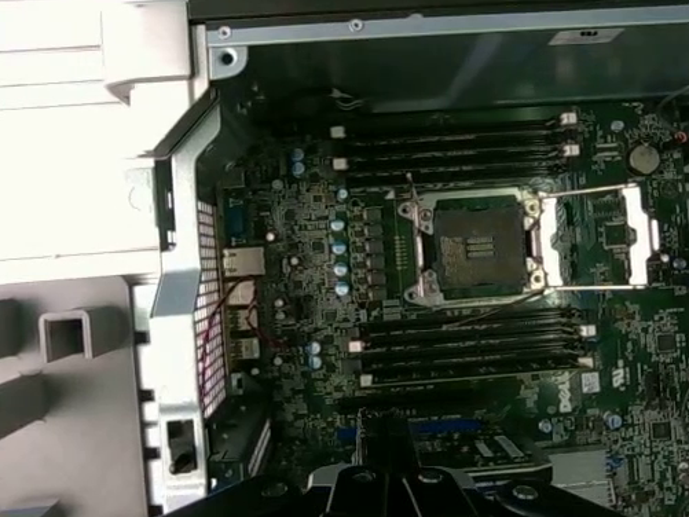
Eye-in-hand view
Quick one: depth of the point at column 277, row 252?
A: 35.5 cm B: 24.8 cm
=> A
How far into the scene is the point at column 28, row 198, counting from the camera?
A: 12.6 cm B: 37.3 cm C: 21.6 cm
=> B
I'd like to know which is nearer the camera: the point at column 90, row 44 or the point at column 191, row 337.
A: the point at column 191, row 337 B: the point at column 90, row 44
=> A
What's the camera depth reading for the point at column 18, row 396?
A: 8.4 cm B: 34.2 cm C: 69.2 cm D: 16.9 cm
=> B
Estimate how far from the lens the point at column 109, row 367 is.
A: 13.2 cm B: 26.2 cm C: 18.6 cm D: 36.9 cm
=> D
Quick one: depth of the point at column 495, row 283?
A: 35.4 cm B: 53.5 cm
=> A
